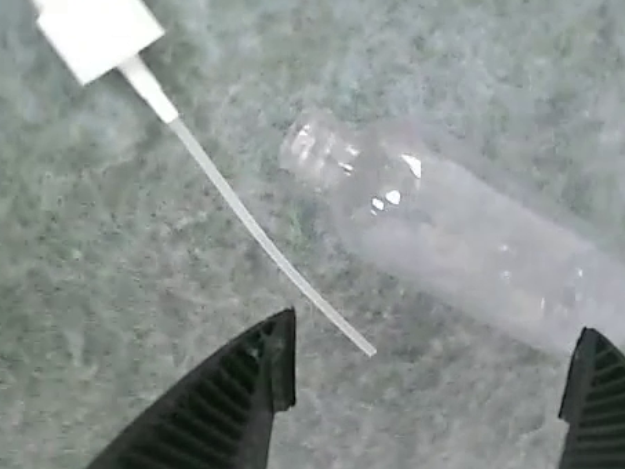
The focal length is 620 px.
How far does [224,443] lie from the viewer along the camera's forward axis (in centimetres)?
9.7

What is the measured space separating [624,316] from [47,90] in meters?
0.209

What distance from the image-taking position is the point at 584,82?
19.3cm

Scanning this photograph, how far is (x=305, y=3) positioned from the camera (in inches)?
6.67

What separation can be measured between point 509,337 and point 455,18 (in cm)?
11.4

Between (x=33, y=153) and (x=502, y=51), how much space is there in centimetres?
13.5

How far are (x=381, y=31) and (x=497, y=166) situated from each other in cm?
5.8

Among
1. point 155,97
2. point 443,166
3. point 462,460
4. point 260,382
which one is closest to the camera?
point 260,382

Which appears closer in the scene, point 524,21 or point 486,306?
point 524,21

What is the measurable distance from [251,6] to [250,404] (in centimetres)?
10.8

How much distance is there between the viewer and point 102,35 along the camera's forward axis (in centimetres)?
14.8

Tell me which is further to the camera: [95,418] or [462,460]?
[462,460]

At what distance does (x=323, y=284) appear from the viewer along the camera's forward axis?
0.201 metres

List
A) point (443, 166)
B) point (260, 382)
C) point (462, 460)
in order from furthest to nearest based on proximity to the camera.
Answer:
point (462, 460) → point (443, 166) → point (260, 382)

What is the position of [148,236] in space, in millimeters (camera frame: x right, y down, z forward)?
(-47, 1, 184)

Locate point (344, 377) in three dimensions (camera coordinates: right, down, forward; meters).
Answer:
(0.011, 0.050, 0.215)

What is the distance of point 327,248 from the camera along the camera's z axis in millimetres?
197

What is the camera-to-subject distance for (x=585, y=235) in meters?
0.214

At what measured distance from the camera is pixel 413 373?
0.724ft

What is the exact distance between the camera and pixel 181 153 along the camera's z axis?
177 millimetres

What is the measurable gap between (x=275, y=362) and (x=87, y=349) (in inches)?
3.83

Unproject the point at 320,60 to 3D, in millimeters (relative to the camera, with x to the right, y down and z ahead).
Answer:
(2, -49, 175)

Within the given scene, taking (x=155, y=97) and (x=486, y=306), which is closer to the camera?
(x=155, y=97)
